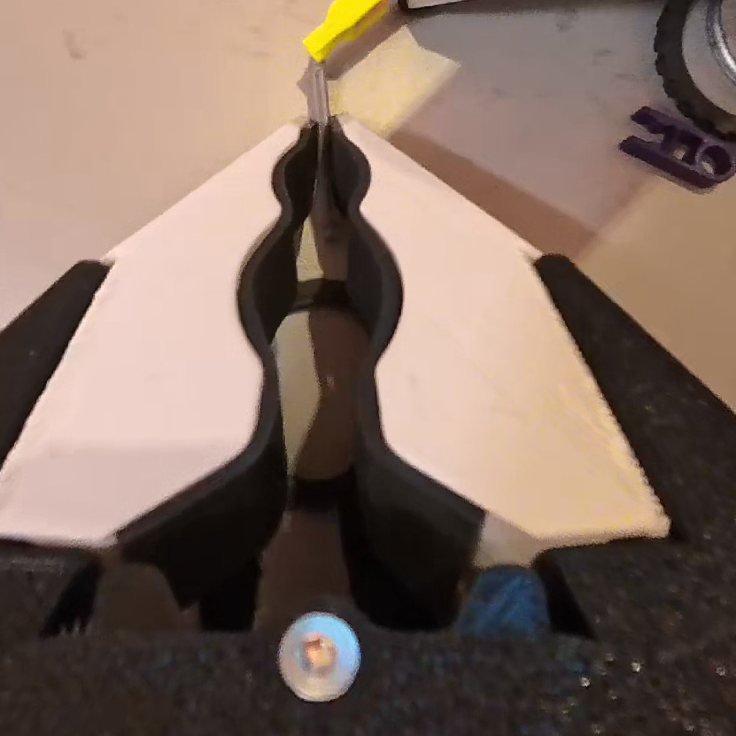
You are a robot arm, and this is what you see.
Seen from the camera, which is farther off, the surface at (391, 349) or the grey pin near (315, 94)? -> The grey pin near (315, 94).
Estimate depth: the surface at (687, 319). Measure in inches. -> 6.3 in.
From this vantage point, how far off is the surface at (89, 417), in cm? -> 7.6 cm.
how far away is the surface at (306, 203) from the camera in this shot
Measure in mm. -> 128 mm.
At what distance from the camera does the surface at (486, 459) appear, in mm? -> 74 mm.
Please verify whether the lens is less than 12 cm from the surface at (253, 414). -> Yes.
